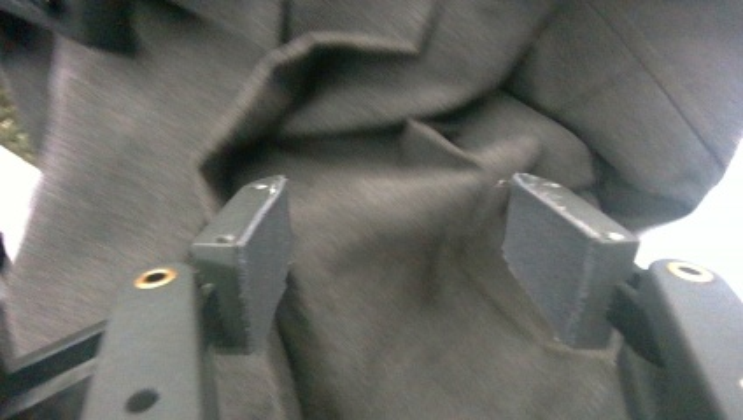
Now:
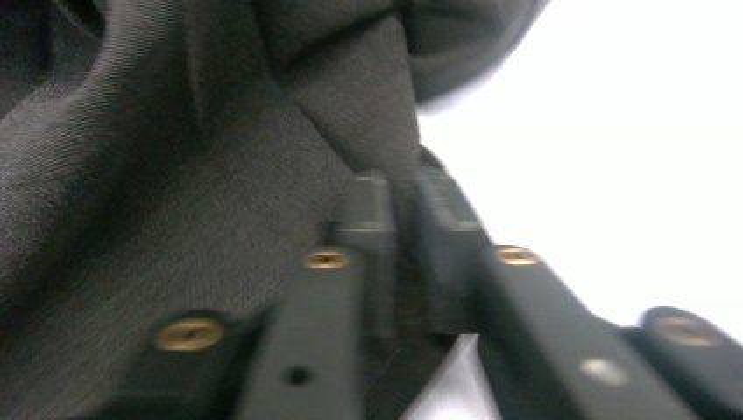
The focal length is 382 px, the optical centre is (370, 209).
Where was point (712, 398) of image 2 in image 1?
on the gripper
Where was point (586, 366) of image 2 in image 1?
on the gripper
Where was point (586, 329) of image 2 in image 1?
on the gripper
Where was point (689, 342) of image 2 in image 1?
on the gripper
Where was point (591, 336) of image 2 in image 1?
on the gripper
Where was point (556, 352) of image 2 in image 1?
on the gripper
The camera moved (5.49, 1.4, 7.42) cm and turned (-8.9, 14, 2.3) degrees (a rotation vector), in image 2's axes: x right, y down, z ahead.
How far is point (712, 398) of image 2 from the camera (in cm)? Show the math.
In image 1: it moves with the camera, so can't triangulate
Depth by eye ~ 5.0 cm
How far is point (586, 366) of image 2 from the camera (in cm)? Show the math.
In image 1: it moves with the camera, so can't triangulate
Depth by eye ~ 5.1 cm
